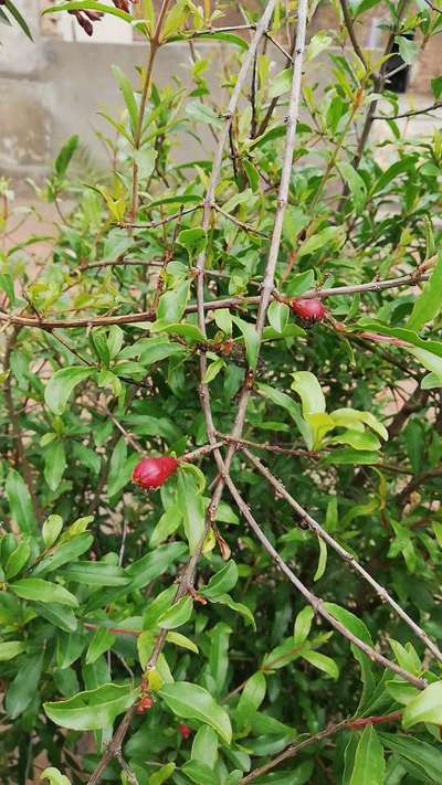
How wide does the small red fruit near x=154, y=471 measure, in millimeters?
Approximately 18 millimeters.
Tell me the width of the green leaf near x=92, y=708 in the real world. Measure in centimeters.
Approximately 2.3 centimeters.
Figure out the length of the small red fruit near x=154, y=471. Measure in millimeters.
Approximately 29 millimeters.
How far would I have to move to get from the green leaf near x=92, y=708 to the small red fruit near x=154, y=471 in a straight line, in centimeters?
Approximately 14.2 centimeters.
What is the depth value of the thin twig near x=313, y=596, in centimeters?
Approximately 58.4 centimeters.
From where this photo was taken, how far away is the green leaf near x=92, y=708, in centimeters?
Approximately 58.4 centimeters.
